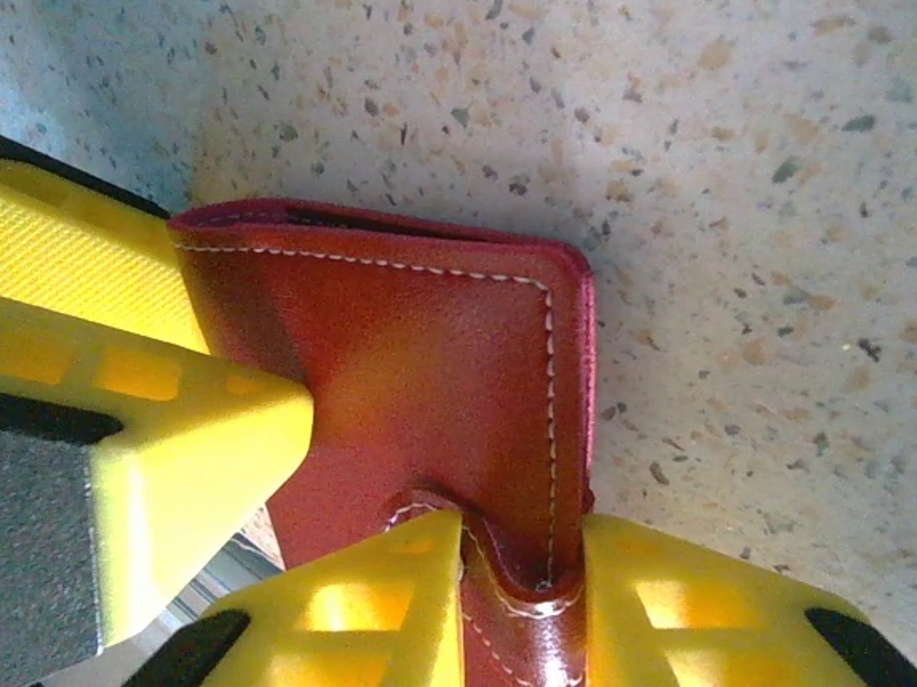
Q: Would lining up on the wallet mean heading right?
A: No.
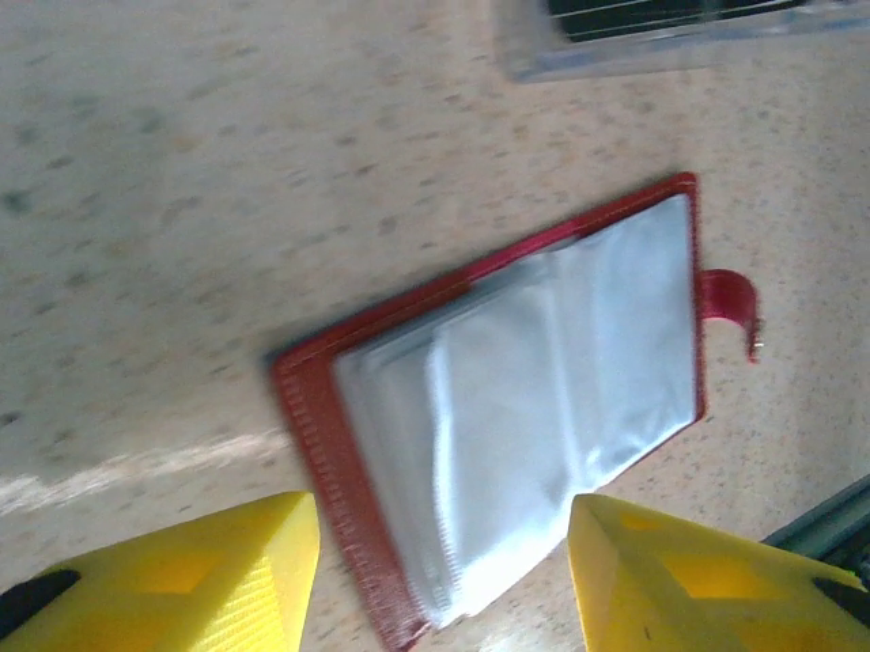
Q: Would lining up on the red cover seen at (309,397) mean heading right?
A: No.
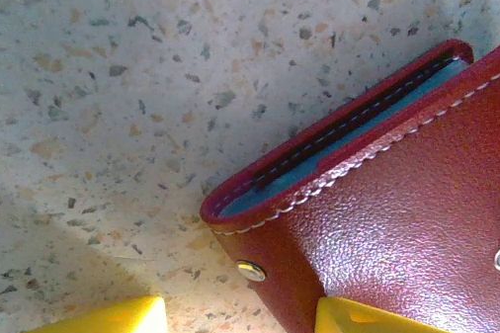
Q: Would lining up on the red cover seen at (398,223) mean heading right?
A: Yes.
